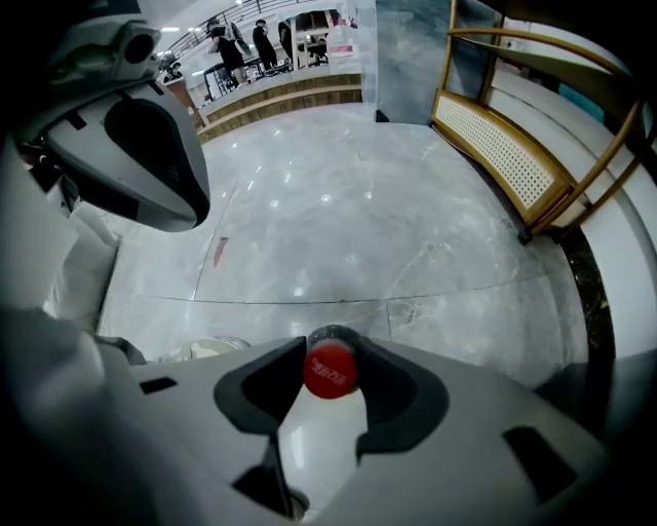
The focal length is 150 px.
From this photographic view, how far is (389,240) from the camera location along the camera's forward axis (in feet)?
0.949

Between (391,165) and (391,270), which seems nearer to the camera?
(391,270)

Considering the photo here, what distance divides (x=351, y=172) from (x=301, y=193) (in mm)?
156

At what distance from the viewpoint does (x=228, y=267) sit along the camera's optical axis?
308 millimetres

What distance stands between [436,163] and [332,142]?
0.381 meters

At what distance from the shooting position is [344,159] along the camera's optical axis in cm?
43.1

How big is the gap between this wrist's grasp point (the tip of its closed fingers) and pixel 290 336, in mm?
156

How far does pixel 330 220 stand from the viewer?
327 millimetres

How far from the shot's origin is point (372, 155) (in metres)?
0.430

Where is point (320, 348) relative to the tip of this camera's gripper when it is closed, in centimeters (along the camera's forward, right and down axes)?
(-1.8, 0.0, -0.1)

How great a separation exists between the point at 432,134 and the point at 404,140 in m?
0.205

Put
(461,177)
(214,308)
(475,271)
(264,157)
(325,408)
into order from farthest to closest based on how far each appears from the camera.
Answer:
1. (264,157)
2. (461,177)
3. (214,308)
4. (475,271)
5. (325,408)

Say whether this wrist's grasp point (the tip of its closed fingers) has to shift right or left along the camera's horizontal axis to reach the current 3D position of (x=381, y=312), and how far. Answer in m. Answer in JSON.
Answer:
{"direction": "right", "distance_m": 0.086}

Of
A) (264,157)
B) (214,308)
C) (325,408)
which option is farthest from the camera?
(264,157)

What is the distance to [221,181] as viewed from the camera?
488 millimetres

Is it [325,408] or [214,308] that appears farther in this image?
[214,308]

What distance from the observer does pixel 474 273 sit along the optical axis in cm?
23.8

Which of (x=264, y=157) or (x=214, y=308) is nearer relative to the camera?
(x=214, y=308)

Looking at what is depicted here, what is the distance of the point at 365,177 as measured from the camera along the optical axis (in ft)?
1.250

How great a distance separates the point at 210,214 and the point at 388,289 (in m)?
0.537

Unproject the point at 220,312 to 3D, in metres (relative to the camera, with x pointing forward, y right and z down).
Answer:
(0.265, -0.224, 0.098)

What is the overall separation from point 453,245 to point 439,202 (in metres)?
0.122

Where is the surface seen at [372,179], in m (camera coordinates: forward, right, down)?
(0.375, 0.107, -0.224)

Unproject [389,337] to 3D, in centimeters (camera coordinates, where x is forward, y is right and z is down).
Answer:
(21.7, 8.8, 11.3)

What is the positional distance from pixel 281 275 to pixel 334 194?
0.757 feet

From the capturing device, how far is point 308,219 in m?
0.336

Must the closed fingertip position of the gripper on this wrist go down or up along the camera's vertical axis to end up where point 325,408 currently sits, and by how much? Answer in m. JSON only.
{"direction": "down", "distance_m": 0.164}
